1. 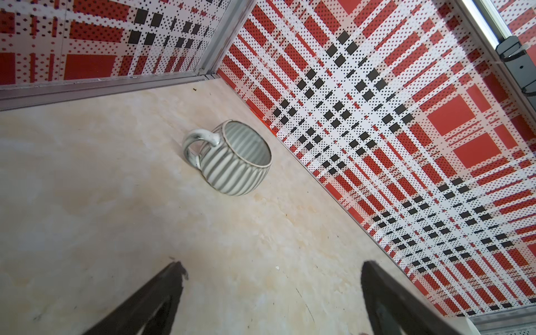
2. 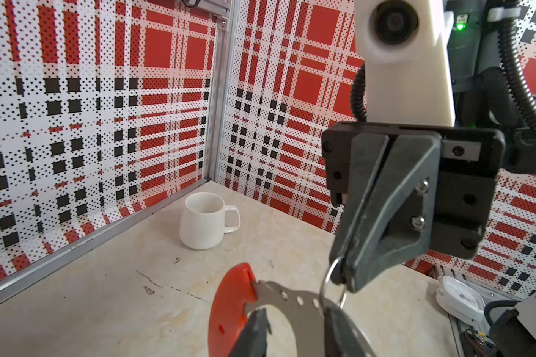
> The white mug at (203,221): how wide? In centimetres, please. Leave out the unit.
13.5
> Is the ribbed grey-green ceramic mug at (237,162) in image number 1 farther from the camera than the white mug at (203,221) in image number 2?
nope
